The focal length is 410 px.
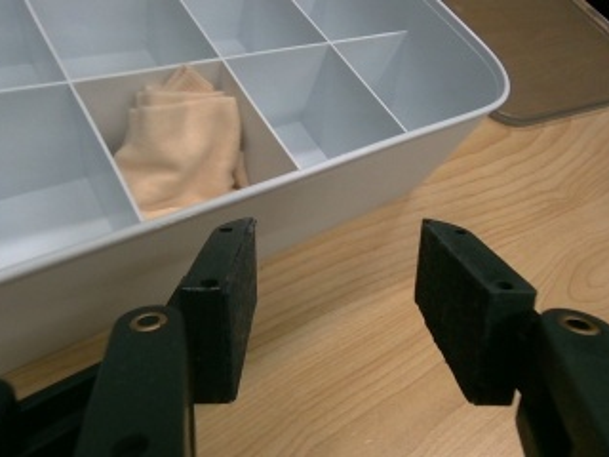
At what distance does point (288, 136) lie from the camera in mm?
242

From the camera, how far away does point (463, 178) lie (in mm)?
275

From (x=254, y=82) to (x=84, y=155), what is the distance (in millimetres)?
84

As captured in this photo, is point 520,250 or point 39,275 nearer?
point 39,275

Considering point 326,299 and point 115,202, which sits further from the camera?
point 326,299

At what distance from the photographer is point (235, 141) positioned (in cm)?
17.7

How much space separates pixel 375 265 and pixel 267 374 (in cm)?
8.0

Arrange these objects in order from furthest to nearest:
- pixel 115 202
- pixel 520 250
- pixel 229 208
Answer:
1. pixel 520 250
2. pixel 115 202
3. pixel 229 208

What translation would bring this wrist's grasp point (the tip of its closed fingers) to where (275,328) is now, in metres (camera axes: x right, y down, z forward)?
(-0.021, 0.037, 0.069)

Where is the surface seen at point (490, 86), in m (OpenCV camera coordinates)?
(0.091, -0.070, 0.203)

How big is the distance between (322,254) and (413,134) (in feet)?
0.26

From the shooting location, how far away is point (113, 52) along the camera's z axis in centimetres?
23.3

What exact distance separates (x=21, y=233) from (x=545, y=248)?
28.5cm

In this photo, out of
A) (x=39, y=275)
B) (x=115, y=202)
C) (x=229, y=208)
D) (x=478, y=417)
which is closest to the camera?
(x=39, y=275)

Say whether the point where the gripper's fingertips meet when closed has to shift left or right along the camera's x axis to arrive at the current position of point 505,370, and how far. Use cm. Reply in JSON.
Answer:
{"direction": "right", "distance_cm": 2.8}

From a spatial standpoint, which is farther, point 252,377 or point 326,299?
point 326,299

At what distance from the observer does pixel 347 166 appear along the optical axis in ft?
0.47

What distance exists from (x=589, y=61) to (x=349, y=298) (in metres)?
0.41

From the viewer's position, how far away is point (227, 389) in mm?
75

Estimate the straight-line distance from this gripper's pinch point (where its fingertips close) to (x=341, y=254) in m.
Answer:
0.10

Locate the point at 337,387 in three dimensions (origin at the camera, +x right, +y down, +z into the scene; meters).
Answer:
(0.014, 0.068, 0.177)

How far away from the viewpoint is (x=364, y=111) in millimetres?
205

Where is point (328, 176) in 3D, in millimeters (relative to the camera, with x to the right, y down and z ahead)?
(8, -18, 141)

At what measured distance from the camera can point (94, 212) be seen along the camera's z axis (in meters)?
0.18

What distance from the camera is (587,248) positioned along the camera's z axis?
0.903 ft

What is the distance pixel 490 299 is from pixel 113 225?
152 millimetres

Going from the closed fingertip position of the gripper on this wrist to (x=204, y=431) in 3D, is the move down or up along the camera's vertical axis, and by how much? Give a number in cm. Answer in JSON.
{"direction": "down", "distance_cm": 6.8}
